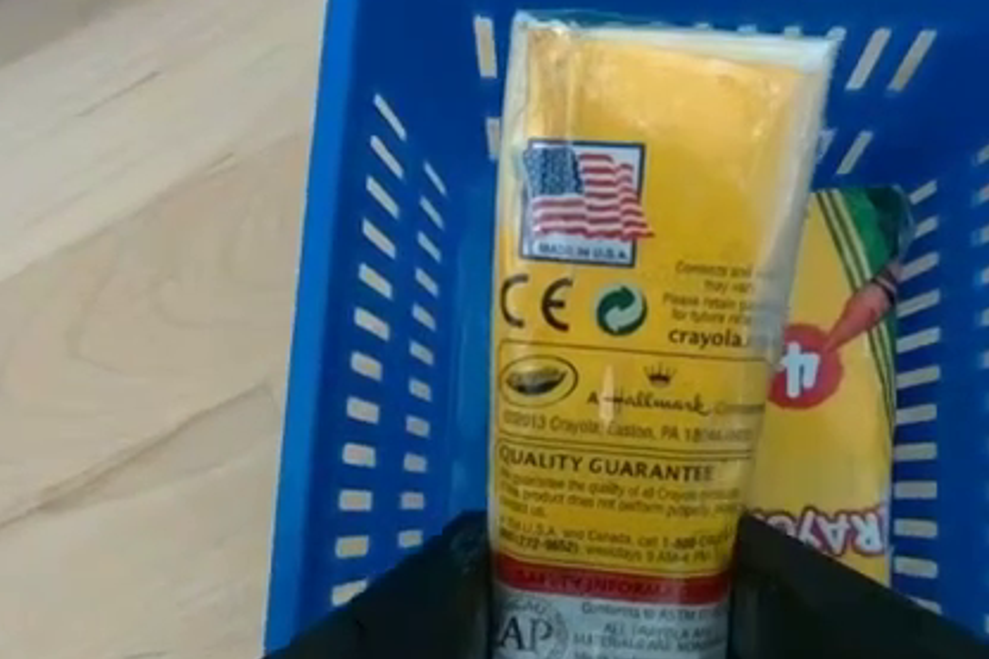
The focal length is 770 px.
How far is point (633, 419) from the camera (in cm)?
8.9
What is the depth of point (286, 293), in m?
0.169
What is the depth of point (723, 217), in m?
0.084
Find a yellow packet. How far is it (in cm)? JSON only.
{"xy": [657, 117], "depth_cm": 8.3}
